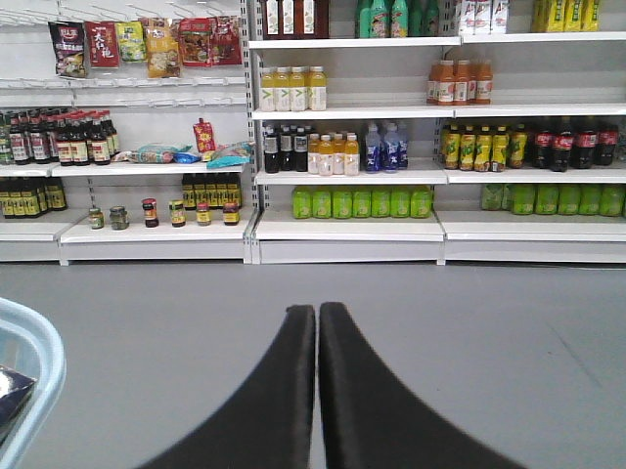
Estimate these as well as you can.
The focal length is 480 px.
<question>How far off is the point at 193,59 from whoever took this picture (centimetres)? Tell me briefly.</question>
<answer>Along the camera's viewing axis, the point at 193,59 is 239.1 cm out.</answer>
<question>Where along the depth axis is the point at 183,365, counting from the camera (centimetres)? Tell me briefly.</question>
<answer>Along the camera's viewing axis, the point at 183,365 is 165.1 cm out.</answer>
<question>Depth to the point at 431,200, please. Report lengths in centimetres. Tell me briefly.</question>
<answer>The camera is separated from the point at 431,200 by 240.3 cm.</answer>
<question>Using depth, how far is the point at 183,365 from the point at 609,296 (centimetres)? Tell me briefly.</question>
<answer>The point at 183,365 and the point at 609,296 are 171.0 cm apart.</answer>
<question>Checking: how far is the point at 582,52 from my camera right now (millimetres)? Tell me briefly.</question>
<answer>The camera sees the point at 582,52 at a depth of 2288 mm.</answer>
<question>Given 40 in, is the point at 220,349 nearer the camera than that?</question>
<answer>no</answer>
